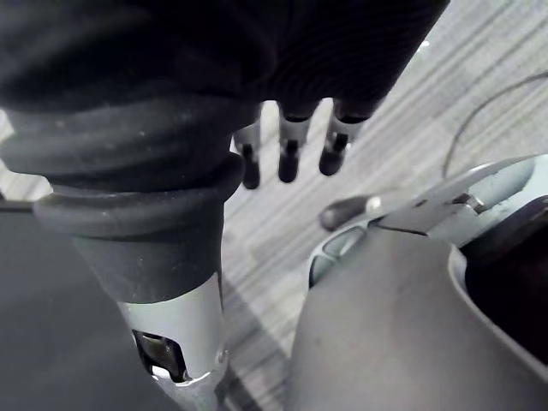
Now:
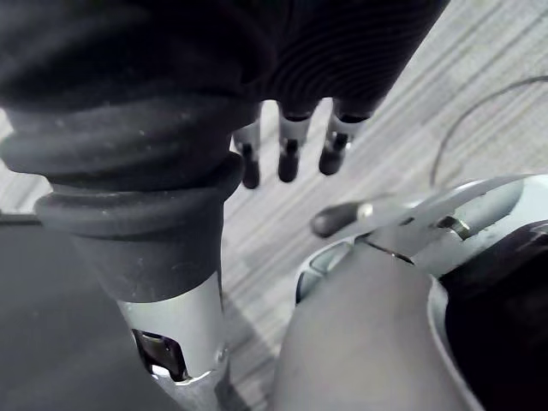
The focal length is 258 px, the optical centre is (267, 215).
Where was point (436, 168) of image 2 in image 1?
[448, 162]
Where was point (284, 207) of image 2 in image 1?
[292, 201]
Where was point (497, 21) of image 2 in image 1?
[513, 14]
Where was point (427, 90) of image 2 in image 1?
[441, 83]
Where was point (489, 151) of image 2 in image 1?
[503, 146]
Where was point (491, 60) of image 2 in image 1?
[507, 53]
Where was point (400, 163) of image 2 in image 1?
[411, 157]
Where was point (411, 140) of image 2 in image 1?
[423, 134]
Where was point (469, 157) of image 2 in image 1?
[483, 152]
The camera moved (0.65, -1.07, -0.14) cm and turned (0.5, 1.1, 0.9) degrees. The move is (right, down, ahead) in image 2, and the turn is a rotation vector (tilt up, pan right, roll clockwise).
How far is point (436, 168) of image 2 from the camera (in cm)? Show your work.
In image 1: (448, 162)
Lens distortion: small
Corrected for the turn = (448, 162) rotated by (-0.5, -1.1, -0.9) degrees = (440, 162)
Shift in y = 162 - 168 = -6 px, too small to triangulate
Estimated depth ≈ 51.3 cm
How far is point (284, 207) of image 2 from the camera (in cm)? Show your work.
In image 1: (292, 201)
Lens distortion: small
Corrected for the turn = (292, 201) rotated by (-0.5, -1.1, -0.9) degrees = (287, 203)
Shift in y = 203 - 207 = -4 px, too small to triangulate
Estimated depth ≈ 59.8 cm
